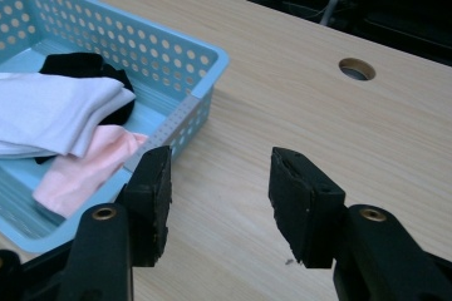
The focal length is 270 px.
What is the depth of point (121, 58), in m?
0.32
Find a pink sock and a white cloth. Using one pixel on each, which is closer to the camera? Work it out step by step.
Pink sock: pixel (74, 178), depth ≈ 23.5 cm
White cloth: pixel (29, 114), depth ≈ 25.8 cm
Compare the depths: 23.5 < 25.8
Answer: pink sock
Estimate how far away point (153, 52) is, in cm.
28.3
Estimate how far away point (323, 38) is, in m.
0.41
